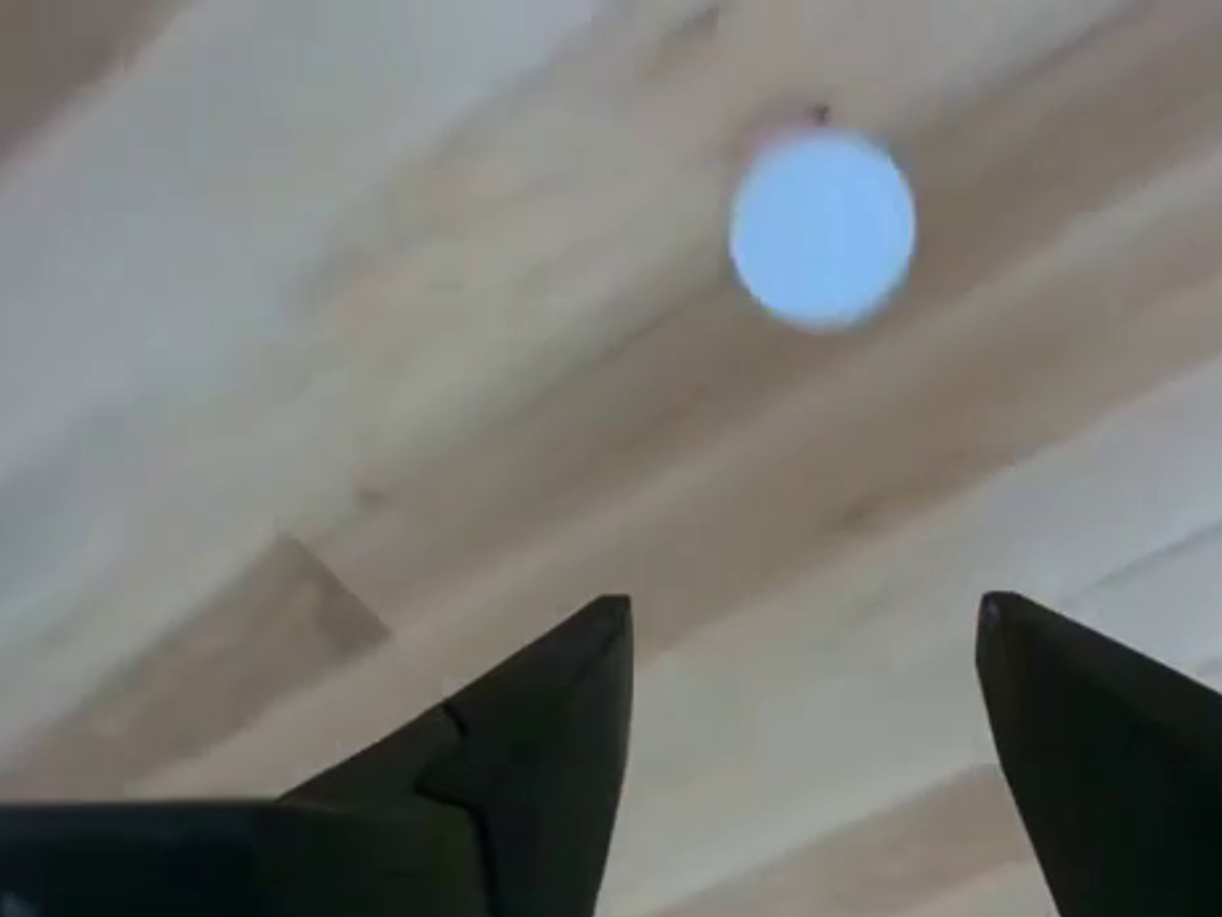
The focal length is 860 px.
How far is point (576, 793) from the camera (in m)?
0.079
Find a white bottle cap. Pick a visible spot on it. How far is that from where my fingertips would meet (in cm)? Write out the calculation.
Where the fingertips would meet: at (806, 637), depth ≈ 11.0 cm
White bottle cap: at (820, 215), depth ≈ 12.7 cm
Forward = object depth - fingertip depth = 12.7 - 11.0 = 1.7 cm
Right of the fingertips ≈ 0.4 cm
Down from the fingertips ≈ -5.9 cm
Total distance = √(forward² + right² + down²) = √(1.7² + 0.4² + (-5.9)²) = 6.2 cm
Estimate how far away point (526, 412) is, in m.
0.208
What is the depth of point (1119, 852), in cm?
7.5
